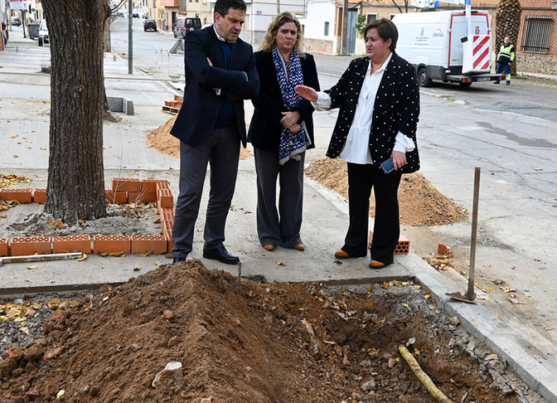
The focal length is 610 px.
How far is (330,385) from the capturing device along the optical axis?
139 inches

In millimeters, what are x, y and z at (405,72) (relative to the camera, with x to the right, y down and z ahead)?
(975, -984, 4702)

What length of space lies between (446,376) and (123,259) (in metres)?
2.55

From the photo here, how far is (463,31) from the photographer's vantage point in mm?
20906

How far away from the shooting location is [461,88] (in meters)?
22.8

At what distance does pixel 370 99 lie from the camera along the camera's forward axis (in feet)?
15.7

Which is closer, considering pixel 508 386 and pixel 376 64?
pixel 508 386

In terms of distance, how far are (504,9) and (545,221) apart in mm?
25622

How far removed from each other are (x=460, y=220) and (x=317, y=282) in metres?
3.07

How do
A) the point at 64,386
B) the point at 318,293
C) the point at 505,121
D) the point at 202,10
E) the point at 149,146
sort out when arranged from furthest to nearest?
the point at 202,10
the point at 505,121
the point at 149,146
the point at 318,293
the point at 64,386

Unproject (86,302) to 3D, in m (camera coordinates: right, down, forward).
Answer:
(-1.25, 0.66, 4.07)

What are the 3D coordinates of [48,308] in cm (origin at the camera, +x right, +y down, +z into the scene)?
(-151, 71, 414)

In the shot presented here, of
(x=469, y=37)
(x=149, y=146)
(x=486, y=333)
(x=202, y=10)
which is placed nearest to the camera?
(x=486, y=333)

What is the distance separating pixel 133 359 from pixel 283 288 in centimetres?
159

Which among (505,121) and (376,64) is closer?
(376,64)

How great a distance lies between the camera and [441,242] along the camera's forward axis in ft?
20.6

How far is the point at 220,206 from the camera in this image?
194 inches

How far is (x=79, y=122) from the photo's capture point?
5244 mm

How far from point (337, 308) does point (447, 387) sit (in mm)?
1040

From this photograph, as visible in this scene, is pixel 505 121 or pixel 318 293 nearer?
pixel 318 293

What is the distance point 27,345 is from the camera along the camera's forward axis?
3639mm

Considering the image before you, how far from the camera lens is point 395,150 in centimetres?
459

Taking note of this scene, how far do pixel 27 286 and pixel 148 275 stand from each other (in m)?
0.94
